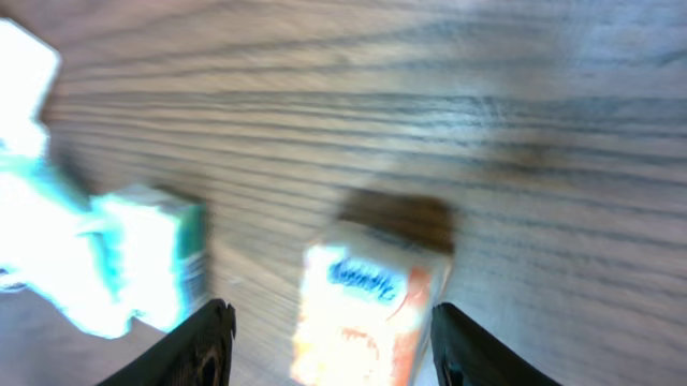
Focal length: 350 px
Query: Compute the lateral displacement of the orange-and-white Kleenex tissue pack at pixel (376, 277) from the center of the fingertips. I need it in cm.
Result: right 1.3cm
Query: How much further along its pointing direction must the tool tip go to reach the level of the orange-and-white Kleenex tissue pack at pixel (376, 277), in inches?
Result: 1.1in
